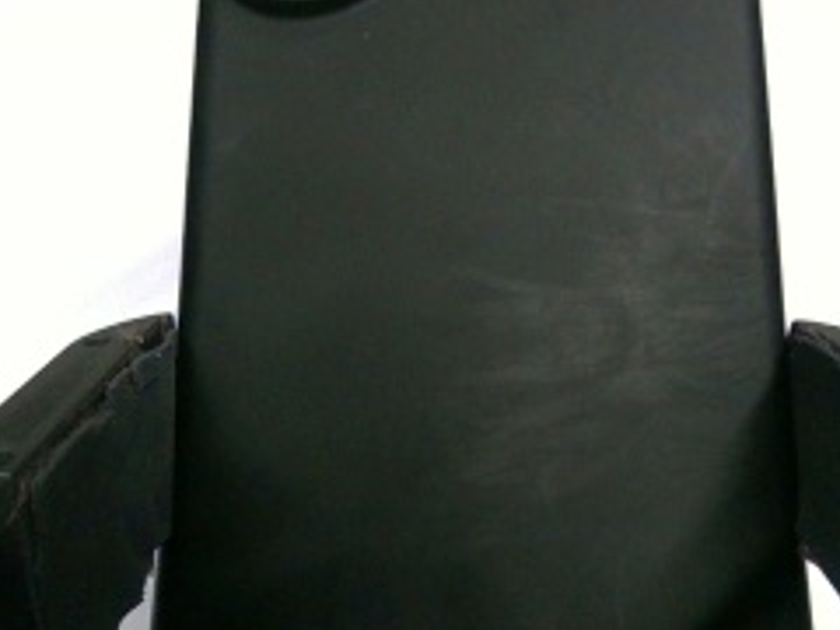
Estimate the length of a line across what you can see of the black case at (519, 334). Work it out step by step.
True size ~ 6.6 cm
Edges: (187, 334), (782, 334)
Size in the image = 782 - 187 = 595 px
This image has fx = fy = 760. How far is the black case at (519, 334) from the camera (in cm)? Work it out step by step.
Distance = focal length * true size / size in the image = 760 * 6.6 / 595 = 8.4 cm
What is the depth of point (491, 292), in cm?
8.4
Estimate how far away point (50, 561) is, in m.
0.065
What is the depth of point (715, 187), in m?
0.086
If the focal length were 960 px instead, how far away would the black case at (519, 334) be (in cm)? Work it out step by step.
Distance = focal length * true size / size in the image = 960 * 6.6 / 595 = 10.6 cm
